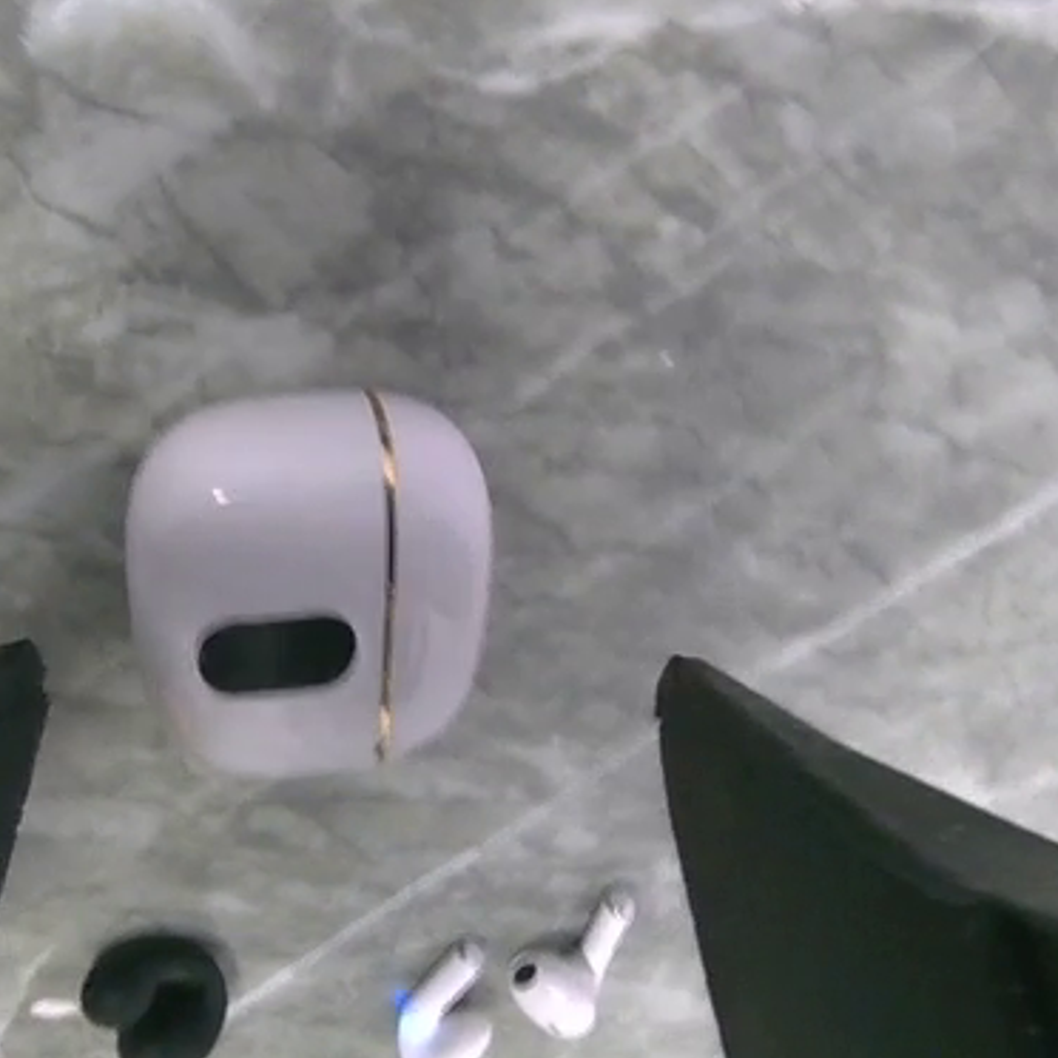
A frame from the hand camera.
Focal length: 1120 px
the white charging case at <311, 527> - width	0.045 meters
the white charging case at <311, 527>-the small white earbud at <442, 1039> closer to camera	the white charging case
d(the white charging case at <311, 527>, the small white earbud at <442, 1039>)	0.134 meters
